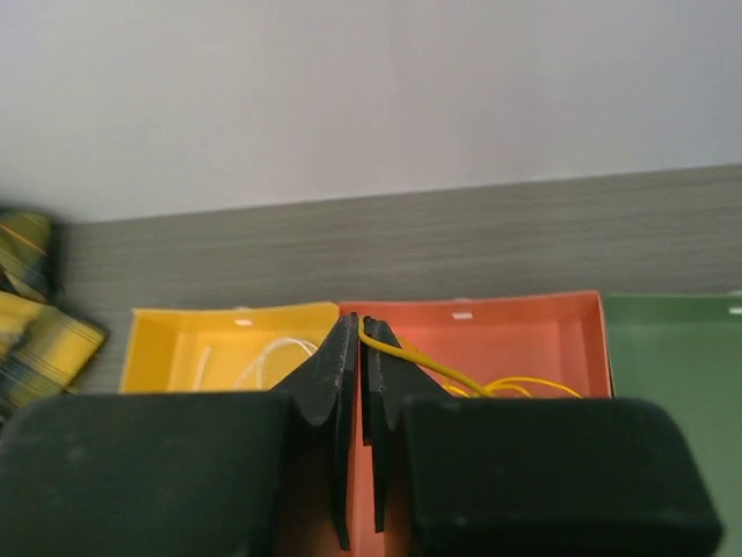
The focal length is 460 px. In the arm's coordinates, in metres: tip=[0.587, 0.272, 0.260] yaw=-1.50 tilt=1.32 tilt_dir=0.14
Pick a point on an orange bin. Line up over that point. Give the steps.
Orange bin: pixel (542, 337)
Spot straight below the gripper: (446, 424)
Error right in the picture ≈ 0.080 m
Error up in the picture ≈ 0.064 m
Picture right, in the arm's axes = (cos(yaw), sin(yaw)) = (cos(-1.50), sin(-1.50)) = (0.071, -0.997)
Picture up, in the arm's axes = (-sin(yaw), cos(yaw)) = (0.997, 0.071)
Move = error right * picture right + error up * picture up = 0.080 * (0.071, -0.997) + 0.064 * (0.997, 0.071) = (0.069, -0.075) m
Target = tip + move = (0.587, 0.272) + (0.069, -0.075) = (0.656, 0.197) m
Distance to move = sqrt(0.069^2 + (-0.075)^2) = 0.102 m
Lined up before the move (within 0.02 m)? 0.102 >= 0.02, so no
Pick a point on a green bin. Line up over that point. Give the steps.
Green bin: pixel (674, 345)
Spot straight below the gripper: (446, 424)
Error right in the picture ≈ 0.172 m
Error up in the picture ≈ 0.051 m
Picture right, in the arm's axes = (cos(yaw), sin(yaw)) = (cos(-1.50), sin(-1.50)) = (0.071, -0.997)
Picture up, in the arm's axes = (-sin(yaw), cos(yaw)) = (0.997, 0.071)
Move = error right * picture right + error up * picture up = 0.172 * (0.071, -0.997) + 0.051 * (0.997, 0.071) = (0.063, -0.168) m
Target = tip + move = (0.587, 0.272) + (0.063, -0.168) = (0.650, 0.104) m
Distance to move = sqrt(0.063^2 + (-0.168)^2) = 0.179 m
Lined up before the move (within 0.02 m)? 0.179 >= 0.02, so no
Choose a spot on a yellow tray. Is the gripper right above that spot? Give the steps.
Yellow tray: pixel (181, 351)
Spot straight below the gripper: (446, 424)
Error right in the picture ≈ -0.243 m
Error up in the picture ≈ 0.072 m
Picture right, in the arm's axes = (cos(yaw), sin(yaw)) = (cos(-1.50), sin(-1.50)) = (0.071, -0.997)
Picture up, in the arm's axes = (-sin(yaw), cos(yaw)) = (0.997, 0.071)
Move = error right * picture right + error up * picture up = -0.243 * (0.071, -0.997) + 0.072 * (0.997, 0.071) = (0.055, 0.247) m
Target = tip + move = (0.587, 0.272) + (0.055, 0.247) = (0.642, 0.519) m
Distance to move = sqrt(0.055^2 + 0.247^2) = 0.253 m
Lined up (within 0.02 m)? 0.253 >= 0.02, so no
